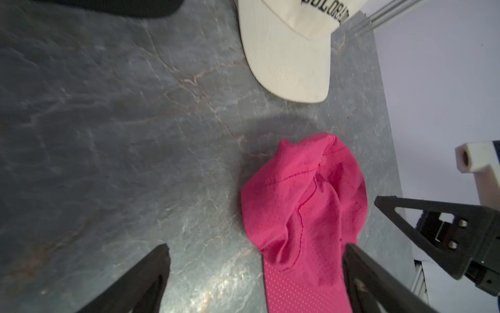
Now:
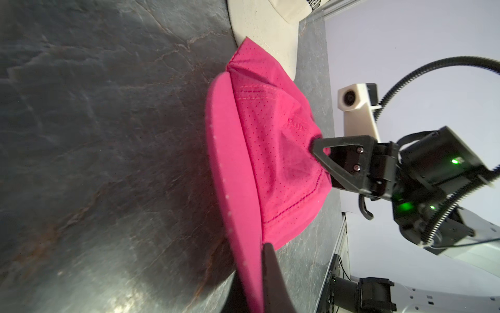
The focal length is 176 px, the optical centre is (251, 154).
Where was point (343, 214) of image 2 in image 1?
[417, 262]
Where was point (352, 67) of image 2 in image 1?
[416, 77]
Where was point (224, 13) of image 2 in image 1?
[237, 46]
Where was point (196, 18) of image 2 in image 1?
[205, 54]
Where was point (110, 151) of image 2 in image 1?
[105, 180]
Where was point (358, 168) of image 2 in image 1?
moved
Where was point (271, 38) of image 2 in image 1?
[291, 60]
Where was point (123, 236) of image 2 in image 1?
[107, 263]
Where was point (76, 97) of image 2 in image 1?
[82, 134]
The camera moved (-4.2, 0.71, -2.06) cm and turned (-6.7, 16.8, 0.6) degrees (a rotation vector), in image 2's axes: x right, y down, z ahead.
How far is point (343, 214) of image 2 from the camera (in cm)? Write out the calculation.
In image 1: (417, 262)
Lens distortion: small, but non-square pixels can throw off triangulation
Depth ≈ 73.9 cm
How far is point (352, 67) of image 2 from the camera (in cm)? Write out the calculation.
In image 1: (416, 77)
Lens distortion: small, but non-square pixels can throw off triangulation
Depth ≈ 58.9 cm
